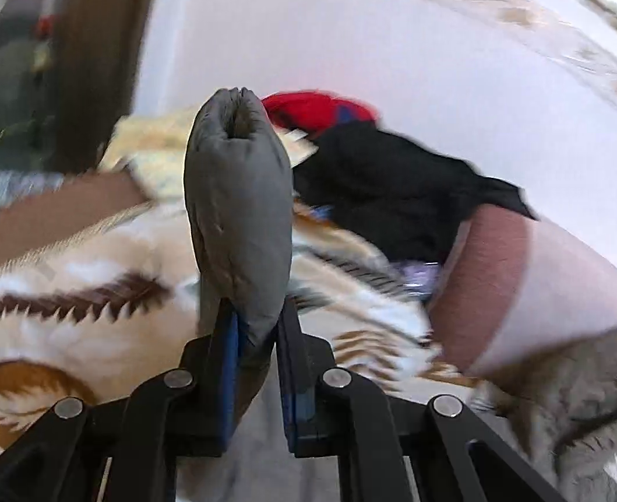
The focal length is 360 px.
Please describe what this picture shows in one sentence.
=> A black two-fingered gripper holds up a piece of grey fabric above a bed or similar soft surface with a patterned cover, on which further fabric items lie near a pale wall.
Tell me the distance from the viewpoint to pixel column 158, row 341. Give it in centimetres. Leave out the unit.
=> 33.6
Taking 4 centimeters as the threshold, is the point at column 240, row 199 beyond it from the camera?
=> yes
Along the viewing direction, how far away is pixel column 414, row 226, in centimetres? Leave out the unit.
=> 57.2
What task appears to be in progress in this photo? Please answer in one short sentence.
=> A piece of grey fabric appears to be being picked up or handled.
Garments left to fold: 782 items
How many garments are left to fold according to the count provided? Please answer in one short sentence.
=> There are 782 items left to fold.
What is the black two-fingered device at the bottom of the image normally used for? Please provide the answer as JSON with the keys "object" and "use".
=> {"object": "gripper", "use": "grasping and holding objects"}
